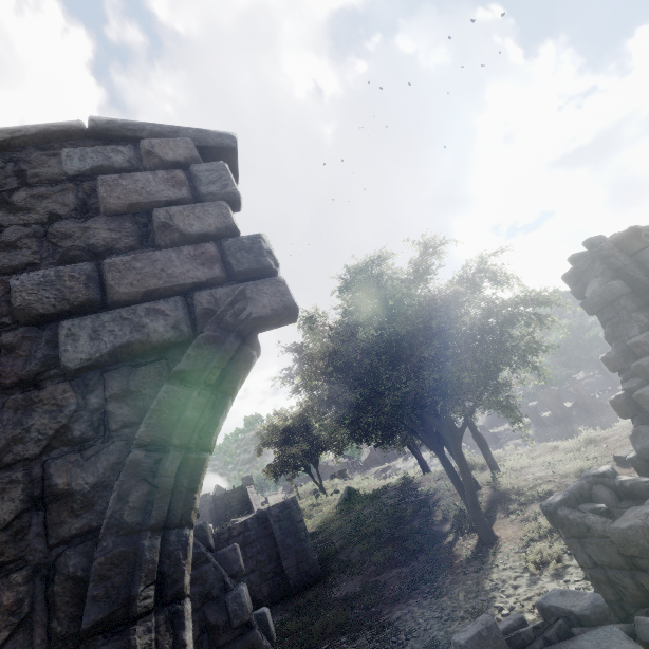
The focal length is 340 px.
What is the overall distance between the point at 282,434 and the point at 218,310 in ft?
102

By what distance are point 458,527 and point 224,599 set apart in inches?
430

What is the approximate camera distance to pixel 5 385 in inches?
70.3

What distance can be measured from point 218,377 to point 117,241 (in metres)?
1.27

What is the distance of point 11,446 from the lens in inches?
64.6

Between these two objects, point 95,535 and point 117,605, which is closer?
point 117,605

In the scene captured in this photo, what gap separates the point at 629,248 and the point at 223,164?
9.00 m

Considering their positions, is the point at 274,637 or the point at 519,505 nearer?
the point at 274,637

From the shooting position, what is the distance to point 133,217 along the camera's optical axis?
253 centimetres

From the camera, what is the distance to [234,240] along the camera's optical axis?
8.11 ft

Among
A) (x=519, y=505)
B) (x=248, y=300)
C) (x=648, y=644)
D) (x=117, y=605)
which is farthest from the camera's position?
(x=519, y=505)

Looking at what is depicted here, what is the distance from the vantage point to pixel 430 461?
64.0 metres

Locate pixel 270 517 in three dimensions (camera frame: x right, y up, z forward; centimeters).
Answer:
(-225, -801, 1395)

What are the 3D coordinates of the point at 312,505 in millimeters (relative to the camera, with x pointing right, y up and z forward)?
(-1012, -15286, 28300)

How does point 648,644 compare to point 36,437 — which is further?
point 648,644

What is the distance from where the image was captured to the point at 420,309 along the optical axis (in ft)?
31.3

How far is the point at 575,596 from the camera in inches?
172

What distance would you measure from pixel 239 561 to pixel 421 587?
7.71 m

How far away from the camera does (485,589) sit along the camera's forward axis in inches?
319

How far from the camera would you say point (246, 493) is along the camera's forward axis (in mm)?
40235

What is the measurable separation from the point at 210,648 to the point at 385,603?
779cm

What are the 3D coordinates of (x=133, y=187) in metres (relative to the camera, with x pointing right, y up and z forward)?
(-1.46, 1.04, 2.62)

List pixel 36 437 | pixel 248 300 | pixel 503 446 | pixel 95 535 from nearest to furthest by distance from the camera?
1. pixel 95 535
2. pixel 36 437
3. pixel 248 300
4. pixel 503 446
